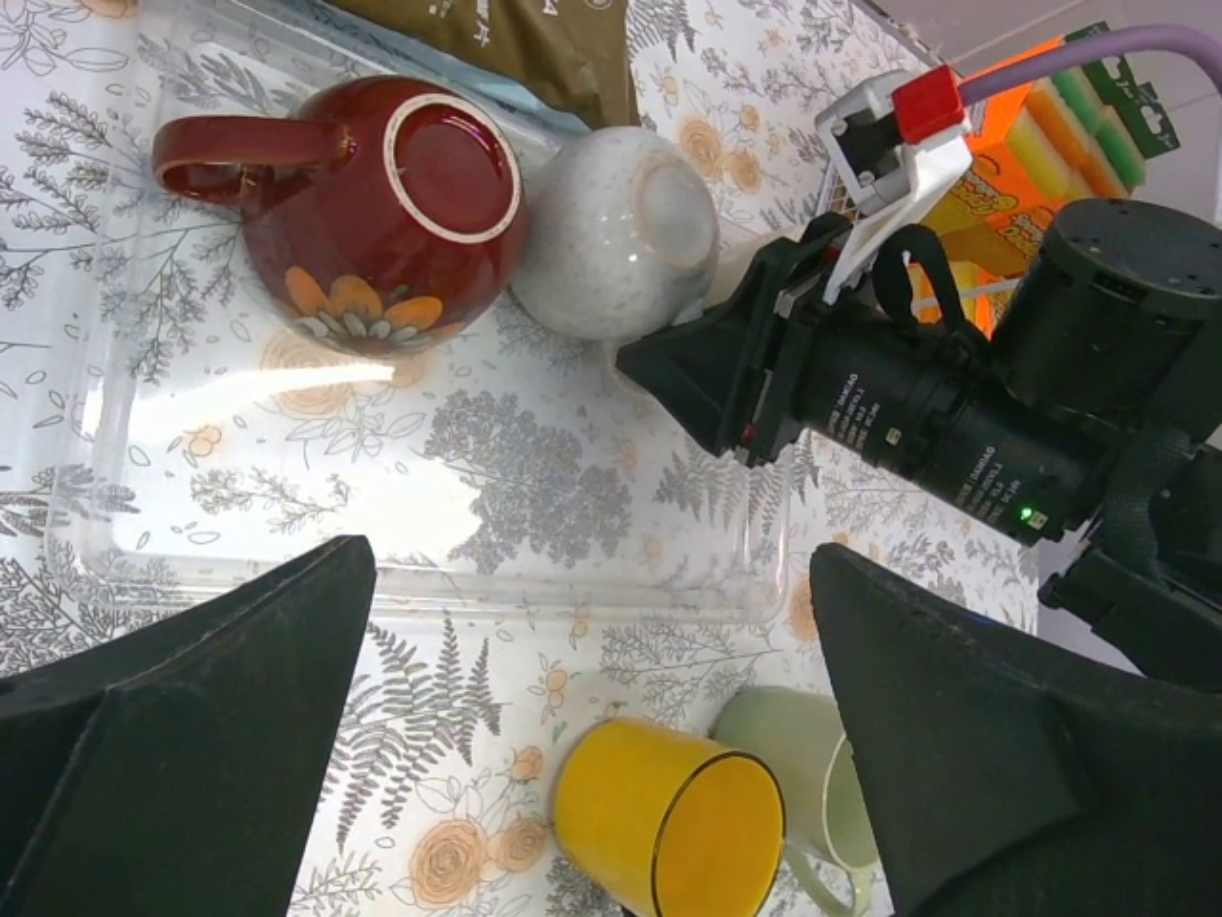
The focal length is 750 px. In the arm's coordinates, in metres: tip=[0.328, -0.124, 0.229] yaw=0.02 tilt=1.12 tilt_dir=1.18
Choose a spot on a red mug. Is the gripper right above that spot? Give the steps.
Red mug: at (379, 199)
Going straight down, the gripper lands at: (276, 544)
Gap right in the picture ≈ 0.005 m
Gap up in the picture ≈ 0.121 m
Picture right, in the arm's axes = (cos(yaw), sin(yaw)) = (cos(0.02), sin(0.02)) = (1.000, 0.020)
Picture up, in the arm's axes = (-sin(yaw), cos(yaw)) = (-0.020, 1.000)
Move = gap right * picture right + gap up * picture up = 0.005 * (1.000, 0.020) + 0.121 * (-0.020, 1.000) = (0.003, 0.121) m
Goal = tip + move = (0.328, -0.124) + (0.003, 0.121) = (0.331, -0.003) m
Length of the move = sqrt(0.003^2 + 0.121^2) = 0.121 m
Lined up (within 0.02 m)? 0.121 >= 0.02, so no
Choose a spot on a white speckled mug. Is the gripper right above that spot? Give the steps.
White speckled mug: at (621, 247)
Going straight down, the gripper lands at: (276, 544)
Gap right in the picture ≈ 0.110 m
Gap up in the picture ≈ 0.126 m
Picture right, in the arm's axes = (cos(yaw), sin(yaw)) = (cos(0.02), sin(0.02)) = (1.000, 0.020)
Picture up, in the arm's axes = (-sin(yaw), cos(yaw)) = (-0.020, 1.000)
Move = gap right * picture right + gap up * picture up = 0.110 * (1.000, 0.020) + 0.126 * (-0.020, 1.000) = (0.107, 0.128) m
Goal = tip + move = (0.328, -0.124) + (0.107, 0.128) = (0.435, 0.004) m
Length of the move = sqrt(0.107^2 + 0.128^2) = 0.167 m
Lined up (within 0.02 m)? 0.167 >= 0.02, so no
